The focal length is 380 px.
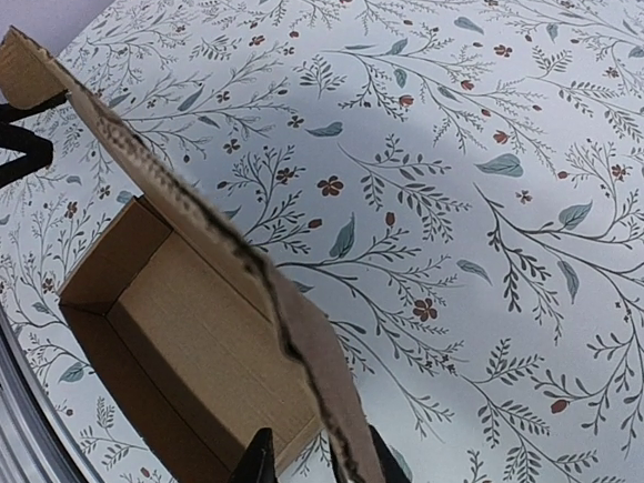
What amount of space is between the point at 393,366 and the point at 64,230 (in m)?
0.315

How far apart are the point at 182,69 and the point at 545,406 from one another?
427 mm

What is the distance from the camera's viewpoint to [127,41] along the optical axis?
1.365ft

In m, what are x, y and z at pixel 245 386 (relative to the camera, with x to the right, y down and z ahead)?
(-0.047, 0.090, 0.219)

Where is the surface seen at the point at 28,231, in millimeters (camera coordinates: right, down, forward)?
(-314, -12, 321)

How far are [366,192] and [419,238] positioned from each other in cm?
4.7

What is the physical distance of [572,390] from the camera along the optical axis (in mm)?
177

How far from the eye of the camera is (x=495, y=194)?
0.761 ft

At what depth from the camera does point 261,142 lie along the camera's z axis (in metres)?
0.288

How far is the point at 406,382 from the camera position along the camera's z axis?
7.94 inches

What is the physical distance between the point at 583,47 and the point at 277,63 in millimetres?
293

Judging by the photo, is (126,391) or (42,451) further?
(42,451)

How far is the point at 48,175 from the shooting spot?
1.132 ft

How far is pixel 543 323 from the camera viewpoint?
7.70 inches

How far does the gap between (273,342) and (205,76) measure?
26.6cm

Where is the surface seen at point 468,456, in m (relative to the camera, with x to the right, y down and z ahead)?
(0.083, 0.120, 0.178)

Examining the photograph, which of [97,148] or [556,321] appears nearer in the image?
[556,321]

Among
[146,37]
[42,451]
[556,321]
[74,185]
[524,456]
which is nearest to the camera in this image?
[524,456]

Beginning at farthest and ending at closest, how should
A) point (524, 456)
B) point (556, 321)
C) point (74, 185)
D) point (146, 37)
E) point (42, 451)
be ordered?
1. point (146, 37)
2. point (74, 185)
3. point (42, 451)
4. point (556, 321)
5. point (524, 456)

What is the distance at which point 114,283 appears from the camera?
25.1 centimetres

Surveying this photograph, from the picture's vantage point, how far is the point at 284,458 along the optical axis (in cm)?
18.3

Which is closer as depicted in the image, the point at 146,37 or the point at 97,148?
the point at 97,148

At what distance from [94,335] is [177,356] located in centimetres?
6.2
